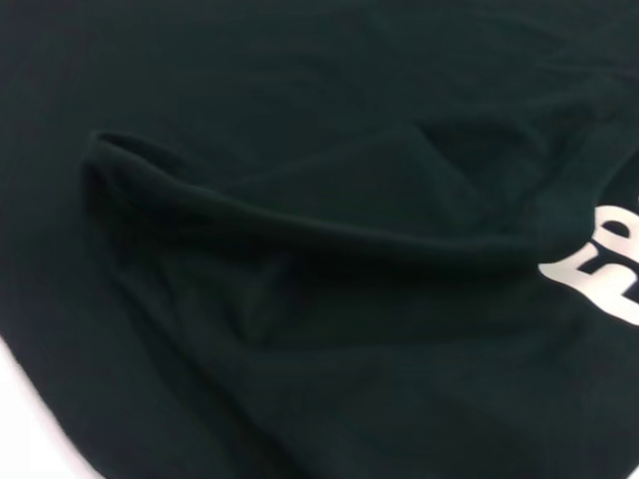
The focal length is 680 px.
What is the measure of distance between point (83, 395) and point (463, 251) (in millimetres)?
148

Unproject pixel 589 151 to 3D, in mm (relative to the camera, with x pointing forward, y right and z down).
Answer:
(341, 133, -43)

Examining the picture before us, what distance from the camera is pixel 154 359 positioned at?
234mm

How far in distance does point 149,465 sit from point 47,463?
31 millimetres

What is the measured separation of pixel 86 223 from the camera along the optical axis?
272 mm

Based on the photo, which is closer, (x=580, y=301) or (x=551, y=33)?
(x=580, y=301)

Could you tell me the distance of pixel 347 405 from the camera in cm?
22.6

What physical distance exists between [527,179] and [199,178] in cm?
15.3

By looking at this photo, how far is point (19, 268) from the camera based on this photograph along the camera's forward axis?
0.845 feet

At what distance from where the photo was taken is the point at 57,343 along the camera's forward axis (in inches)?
9.30

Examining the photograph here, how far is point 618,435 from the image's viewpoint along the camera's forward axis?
23.0 cm

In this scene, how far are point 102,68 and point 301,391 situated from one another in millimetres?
216

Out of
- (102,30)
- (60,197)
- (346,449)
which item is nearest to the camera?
(346,449)

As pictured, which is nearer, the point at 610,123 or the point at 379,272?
the point at 379,272

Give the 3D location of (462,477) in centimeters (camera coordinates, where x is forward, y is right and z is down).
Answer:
(21.4, 4.4, 7.4)

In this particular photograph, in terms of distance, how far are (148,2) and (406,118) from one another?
0.172 metres

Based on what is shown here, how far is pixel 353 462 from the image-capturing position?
211 mm

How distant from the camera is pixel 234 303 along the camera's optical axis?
0.809 feet

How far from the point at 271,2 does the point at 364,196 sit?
0.175m

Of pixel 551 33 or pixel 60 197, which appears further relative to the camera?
pixel 551 33

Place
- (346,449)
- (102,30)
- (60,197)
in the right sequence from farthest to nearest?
(102,30) > (60,197) > (346,449)

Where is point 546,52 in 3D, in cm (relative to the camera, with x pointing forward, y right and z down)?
(40.5, 13.3, -11.0)

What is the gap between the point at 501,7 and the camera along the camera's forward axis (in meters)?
0.439
